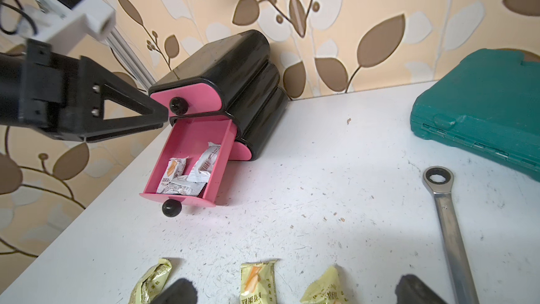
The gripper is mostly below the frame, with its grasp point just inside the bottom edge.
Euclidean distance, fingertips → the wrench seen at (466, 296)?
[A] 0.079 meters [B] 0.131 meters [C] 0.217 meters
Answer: C
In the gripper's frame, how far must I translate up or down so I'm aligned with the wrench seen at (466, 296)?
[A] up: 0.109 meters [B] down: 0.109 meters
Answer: B
